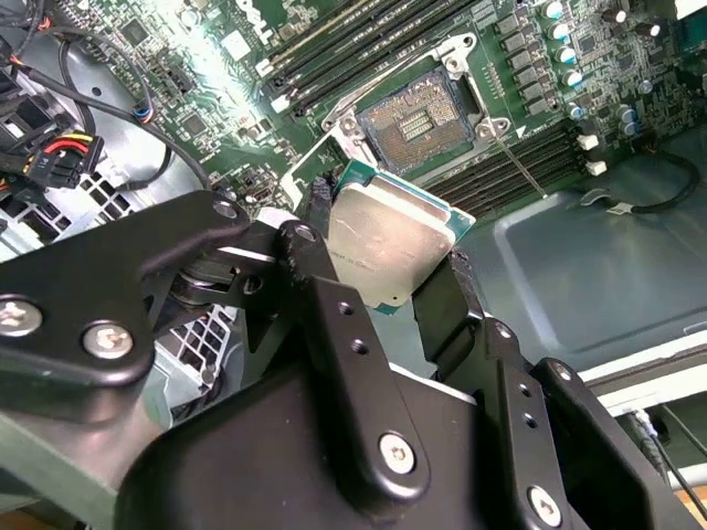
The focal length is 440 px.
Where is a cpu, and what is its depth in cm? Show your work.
Pixel: (389, 234)
Opposite edges: (330, 212), (433, 268)
Apparent size = sqrt((433 - 330)^2 + (268 - 212)^2) = 117 px
Actual size ≈ 4.1 cm
Distance from the camera = focal length * actual size / apparent size = 440 * 4.1 / 117 = 15.4 cm
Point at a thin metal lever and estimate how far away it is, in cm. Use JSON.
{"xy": [521, 166], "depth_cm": 28.9}
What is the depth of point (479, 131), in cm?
27.3
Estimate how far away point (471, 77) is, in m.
0.25
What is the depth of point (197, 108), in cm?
27.3
